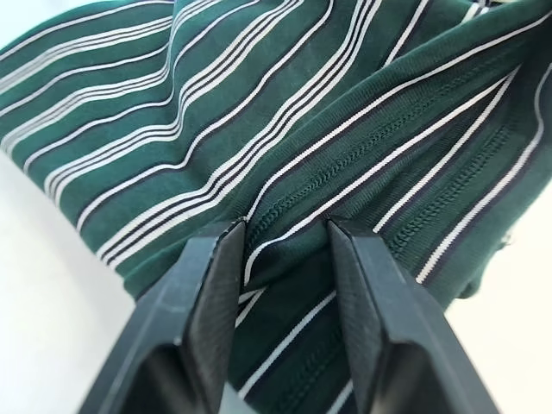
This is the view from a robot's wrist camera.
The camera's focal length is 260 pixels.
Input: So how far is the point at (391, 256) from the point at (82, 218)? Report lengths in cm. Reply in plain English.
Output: The point at (391, 256) and the point at (82, 218) sit about 11.0 centimetres from each other.
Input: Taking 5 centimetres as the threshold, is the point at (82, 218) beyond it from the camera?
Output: Yes
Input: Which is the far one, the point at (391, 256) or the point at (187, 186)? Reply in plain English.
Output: Between the point at (391, 256) and the point at (187, 186), the greater distance from the camera belongs to the point at (187, 186).
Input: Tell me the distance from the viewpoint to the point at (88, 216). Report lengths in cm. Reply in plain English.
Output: Looking through the camera, the point at (88, 216) is about 10.0 centimetres away.
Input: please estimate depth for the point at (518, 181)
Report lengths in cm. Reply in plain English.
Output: Seen from the camera, the point at (518, 181) lies at a depth of 8.0 centimetres.
